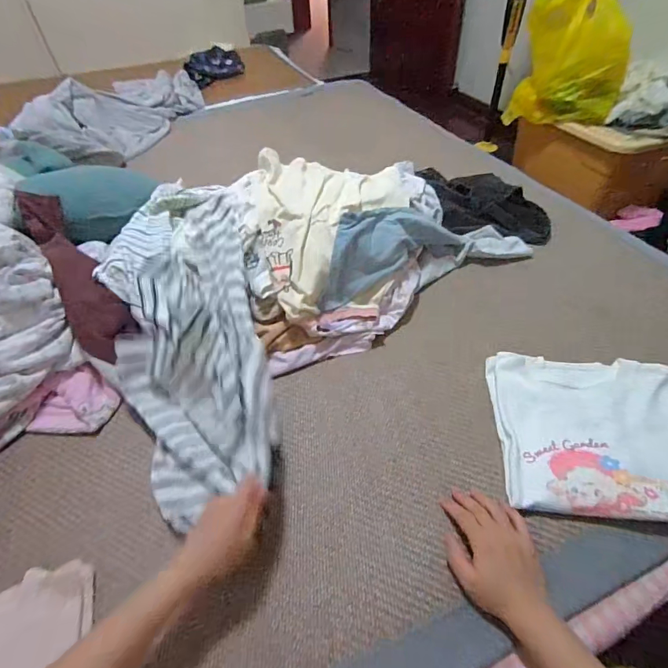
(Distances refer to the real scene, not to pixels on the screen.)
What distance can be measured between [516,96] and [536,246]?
119.8cm

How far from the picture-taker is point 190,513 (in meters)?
0.508

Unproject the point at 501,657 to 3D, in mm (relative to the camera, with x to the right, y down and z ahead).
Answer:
(169, 326, 416)

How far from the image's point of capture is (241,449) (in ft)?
1.704

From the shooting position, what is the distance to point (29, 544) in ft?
1.697

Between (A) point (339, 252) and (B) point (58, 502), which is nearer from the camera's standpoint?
(B) point (58, 502)

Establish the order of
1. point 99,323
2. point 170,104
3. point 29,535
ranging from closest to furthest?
1. point 29,535
2. point 99,323
3. point 170,104

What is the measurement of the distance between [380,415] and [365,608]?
251 millimetres

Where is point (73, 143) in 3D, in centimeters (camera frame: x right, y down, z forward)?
(-75.4, -55.3, 119.6)

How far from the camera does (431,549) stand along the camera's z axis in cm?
48.2

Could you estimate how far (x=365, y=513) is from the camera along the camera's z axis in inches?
20.39

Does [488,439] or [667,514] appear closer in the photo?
[667,514]

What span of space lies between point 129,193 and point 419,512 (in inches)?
34.11

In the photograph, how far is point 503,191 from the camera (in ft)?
3.132

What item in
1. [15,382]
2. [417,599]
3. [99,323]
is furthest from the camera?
[99,323]

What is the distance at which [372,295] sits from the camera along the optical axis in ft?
2.432

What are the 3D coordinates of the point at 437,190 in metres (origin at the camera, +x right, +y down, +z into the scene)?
(0.239, -0.331, 0.952)

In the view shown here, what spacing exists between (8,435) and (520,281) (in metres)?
0.918

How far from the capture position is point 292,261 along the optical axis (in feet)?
2.280

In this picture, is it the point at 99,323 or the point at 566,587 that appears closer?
the point at 566,587

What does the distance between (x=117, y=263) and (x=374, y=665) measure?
27.01 inches

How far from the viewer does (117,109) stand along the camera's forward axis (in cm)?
137.0

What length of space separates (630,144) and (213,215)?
1633 mm
